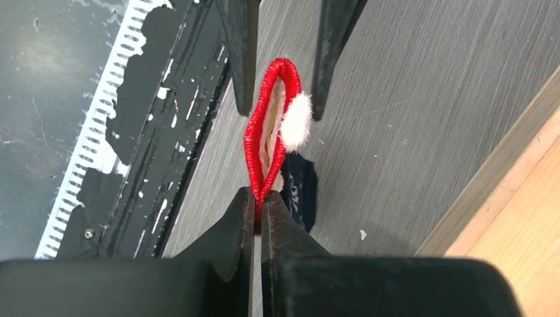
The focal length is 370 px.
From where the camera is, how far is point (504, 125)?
381 mm

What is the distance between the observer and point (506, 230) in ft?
1.237

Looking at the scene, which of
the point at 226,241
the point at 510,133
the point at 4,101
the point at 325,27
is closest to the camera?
the point at 226,241

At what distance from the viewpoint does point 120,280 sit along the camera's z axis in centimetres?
3.2

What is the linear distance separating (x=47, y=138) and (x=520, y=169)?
1.582 ft

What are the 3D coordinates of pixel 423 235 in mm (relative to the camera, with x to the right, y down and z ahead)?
(148, 79, 386)

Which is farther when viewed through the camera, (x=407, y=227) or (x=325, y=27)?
(x=407, y=227)

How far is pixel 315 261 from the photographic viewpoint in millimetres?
35

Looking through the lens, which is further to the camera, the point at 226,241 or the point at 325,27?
the point at 325,27

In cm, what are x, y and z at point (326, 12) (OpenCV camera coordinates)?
(1.8, -5.7, 14.2)

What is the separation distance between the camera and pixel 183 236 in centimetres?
39.8

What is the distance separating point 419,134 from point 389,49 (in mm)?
94

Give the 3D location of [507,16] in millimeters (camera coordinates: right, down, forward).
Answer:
(233, -145, 379)

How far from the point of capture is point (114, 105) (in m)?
0.395

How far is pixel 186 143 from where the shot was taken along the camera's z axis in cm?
39.5

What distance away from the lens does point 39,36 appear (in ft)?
1.311

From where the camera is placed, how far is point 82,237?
0.399 meters

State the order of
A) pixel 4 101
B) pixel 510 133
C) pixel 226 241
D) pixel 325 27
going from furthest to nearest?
pixel 4 101, pixel 510 133, pixel 325 27, pixel 226 241

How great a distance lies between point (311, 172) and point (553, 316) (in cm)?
27.9

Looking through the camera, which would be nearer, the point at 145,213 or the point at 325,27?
the point at 325,27

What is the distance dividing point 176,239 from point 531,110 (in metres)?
0.386

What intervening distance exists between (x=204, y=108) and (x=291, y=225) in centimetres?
31.2

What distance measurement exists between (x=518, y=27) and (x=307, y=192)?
274 mm
